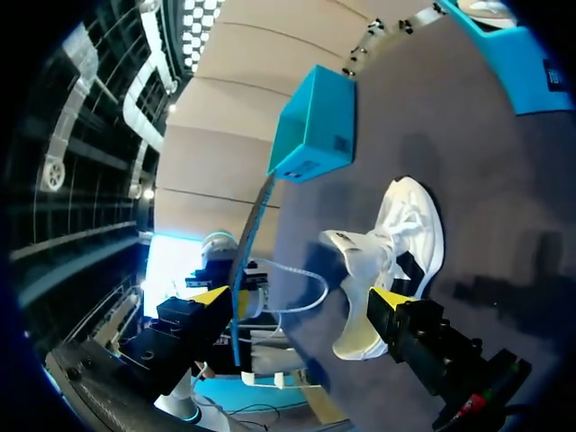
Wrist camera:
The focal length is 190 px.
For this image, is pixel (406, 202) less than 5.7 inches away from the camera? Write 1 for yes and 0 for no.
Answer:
0
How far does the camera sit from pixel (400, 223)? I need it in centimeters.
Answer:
About 22 centimeters
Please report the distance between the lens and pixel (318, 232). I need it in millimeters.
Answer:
About 585 millimeters
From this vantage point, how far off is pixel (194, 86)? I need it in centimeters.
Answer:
About 149 centimeters
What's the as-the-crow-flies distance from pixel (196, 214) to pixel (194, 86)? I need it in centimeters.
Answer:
About 149 centimeters
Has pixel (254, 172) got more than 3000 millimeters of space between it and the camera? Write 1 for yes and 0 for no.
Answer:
0
